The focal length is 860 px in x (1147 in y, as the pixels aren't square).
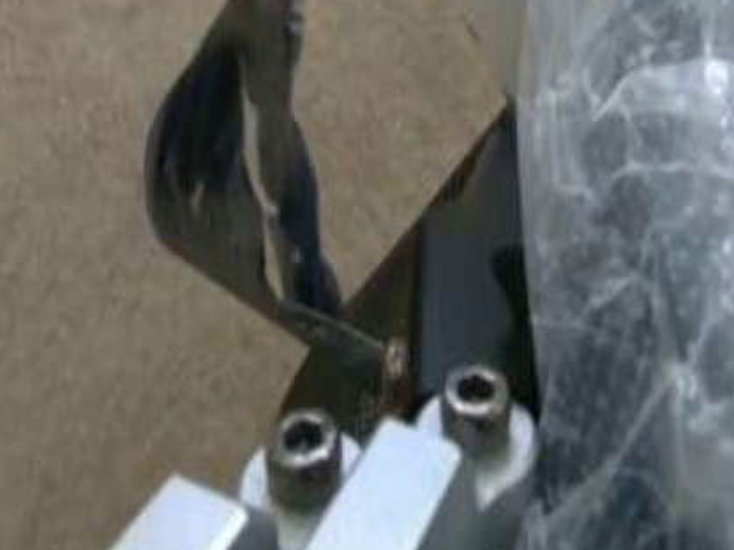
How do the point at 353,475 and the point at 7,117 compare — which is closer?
the point at 353,475

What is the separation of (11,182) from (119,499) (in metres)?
0.125

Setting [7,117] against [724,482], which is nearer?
[724,482]

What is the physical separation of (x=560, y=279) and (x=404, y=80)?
402 millimetres

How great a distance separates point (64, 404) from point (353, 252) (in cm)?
14.6

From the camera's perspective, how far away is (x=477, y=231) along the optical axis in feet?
0.410

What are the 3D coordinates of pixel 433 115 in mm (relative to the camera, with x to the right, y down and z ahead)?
(39, -69, 493)

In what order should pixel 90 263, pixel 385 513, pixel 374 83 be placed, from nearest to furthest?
pixel 385 513 < pixel 90 263 < pixel 374 83

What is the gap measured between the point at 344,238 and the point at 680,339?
14.28 inches

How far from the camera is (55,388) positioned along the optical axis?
393mm

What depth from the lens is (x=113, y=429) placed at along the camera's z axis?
0.393 meters

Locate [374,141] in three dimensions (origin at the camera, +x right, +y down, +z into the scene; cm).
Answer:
(0.6, -5.6, 47.8)

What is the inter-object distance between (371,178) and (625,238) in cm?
37.3

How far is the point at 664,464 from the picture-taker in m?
0.094

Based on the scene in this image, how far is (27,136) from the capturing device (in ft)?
1.414

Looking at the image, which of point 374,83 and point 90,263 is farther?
point 374,83

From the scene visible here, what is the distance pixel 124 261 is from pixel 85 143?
2.04 inches

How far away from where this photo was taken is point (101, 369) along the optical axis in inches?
15.80

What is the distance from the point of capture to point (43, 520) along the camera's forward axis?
0.374m

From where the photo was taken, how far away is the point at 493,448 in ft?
0.332

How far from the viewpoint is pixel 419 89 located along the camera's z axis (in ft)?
1.629

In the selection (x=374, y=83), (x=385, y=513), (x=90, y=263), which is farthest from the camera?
(x=374, y=83)

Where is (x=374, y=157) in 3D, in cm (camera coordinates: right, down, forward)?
(0.6, -4.9, 47.4)
